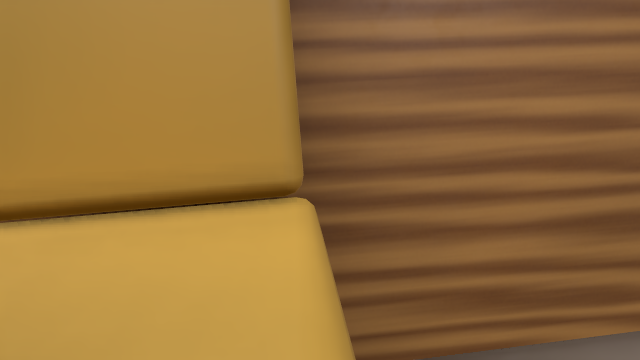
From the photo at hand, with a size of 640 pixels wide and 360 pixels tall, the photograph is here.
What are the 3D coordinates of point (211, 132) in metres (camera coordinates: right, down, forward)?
(-0.095, -0.042, 0.257)

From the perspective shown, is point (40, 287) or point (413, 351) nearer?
point (40, 287)

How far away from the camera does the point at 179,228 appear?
205mm

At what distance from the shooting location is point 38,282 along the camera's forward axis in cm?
13.5

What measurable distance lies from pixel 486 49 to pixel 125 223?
442mm

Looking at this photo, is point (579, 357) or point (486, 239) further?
point (579, 357)

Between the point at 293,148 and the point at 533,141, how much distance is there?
1.117 feet

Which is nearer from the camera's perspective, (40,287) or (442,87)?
(40,287)

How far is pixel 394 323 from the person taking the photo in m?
0.42

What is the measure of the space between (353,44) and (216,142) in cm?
21.5

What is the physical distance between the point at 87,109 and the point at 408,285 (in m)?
0.42

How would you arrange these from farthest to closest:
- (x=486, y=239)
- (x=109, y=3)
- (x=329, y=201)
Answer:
(x=486, y=239) → (x=329, y=201) → (x=109, y=3)

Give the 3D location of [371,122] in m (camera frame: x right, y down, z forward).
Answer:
(0.066, -0.074, 0.377)

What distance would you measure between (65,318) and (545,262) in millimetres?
533

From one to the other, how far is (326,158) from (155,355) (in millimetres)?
312

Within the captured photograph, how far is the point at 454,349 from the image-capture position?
0.44 metres

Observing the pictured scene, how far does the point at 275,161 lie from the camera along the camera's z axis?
0.871 feet

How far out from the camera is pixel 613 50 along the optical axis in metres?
0.39

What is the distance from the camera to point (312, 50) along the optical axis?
35.9 cm

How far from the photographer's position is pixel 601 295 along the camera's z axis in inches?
17.42

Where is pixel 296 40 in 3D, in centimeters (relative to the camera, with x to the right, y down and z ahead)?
(-2.8, -16.9, 35.6)

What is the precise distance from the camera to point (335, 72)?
0.36m

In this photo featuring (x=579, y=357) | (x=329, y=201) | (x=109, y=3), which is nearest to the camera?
(x=109, y=3)
